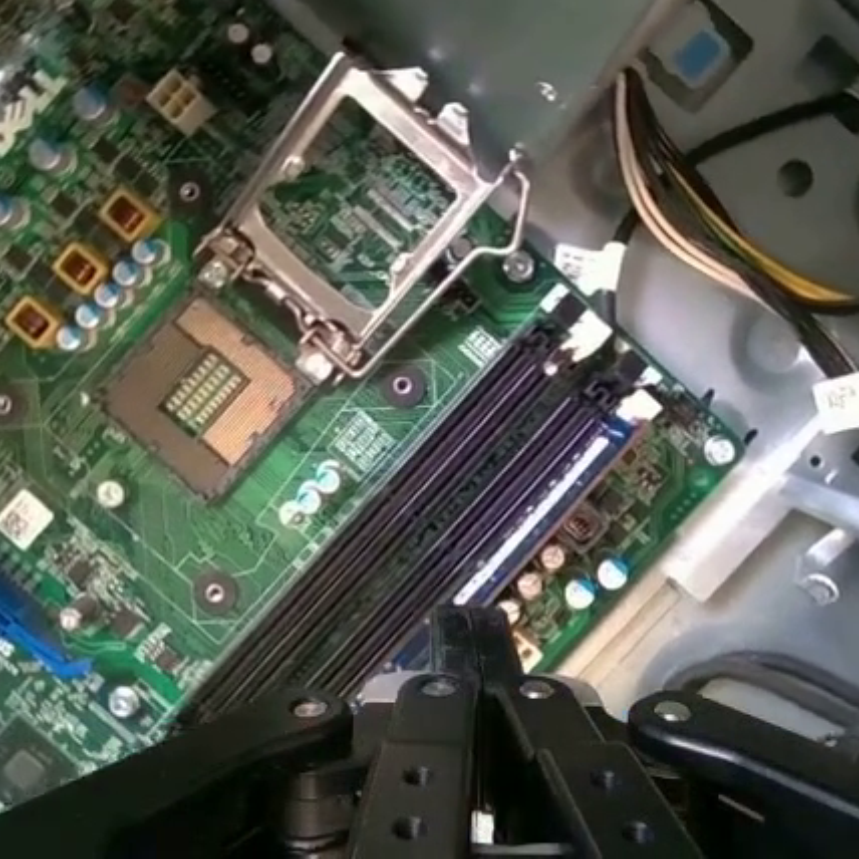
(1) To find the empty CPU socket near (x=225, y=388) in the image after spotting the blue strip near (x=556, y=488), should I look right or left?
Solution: left
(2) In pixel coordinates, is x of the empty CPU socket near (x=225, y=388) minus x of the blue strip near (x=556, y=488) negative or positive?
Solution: negative
